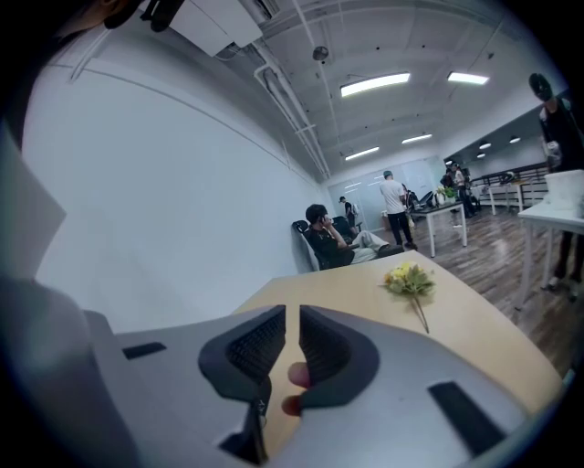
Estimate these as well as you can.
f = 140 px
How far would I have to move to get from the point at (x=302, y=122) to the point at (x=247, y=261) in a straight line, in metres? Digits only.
2.52

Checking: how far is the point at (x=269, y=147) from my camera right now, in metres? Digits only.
1.71

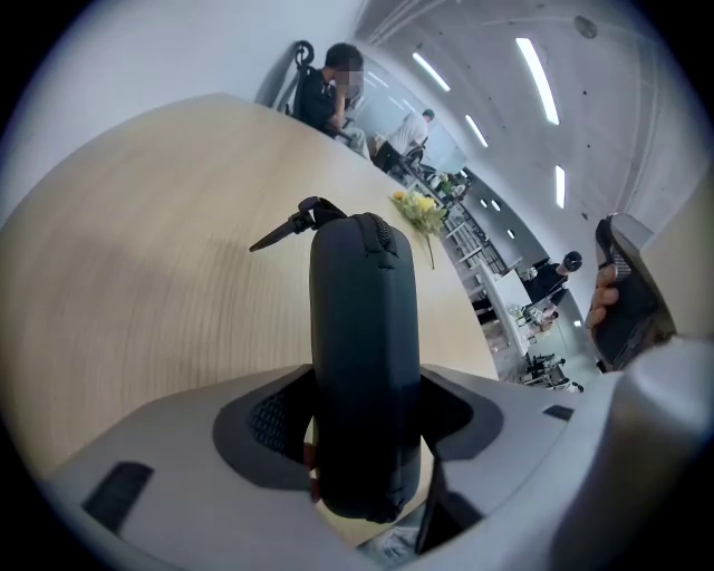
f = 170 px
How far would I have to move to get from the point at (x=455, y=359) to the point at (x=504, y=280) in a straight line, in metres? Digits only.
1.51

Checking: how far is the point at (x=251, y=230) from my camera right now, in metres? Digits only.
0.17

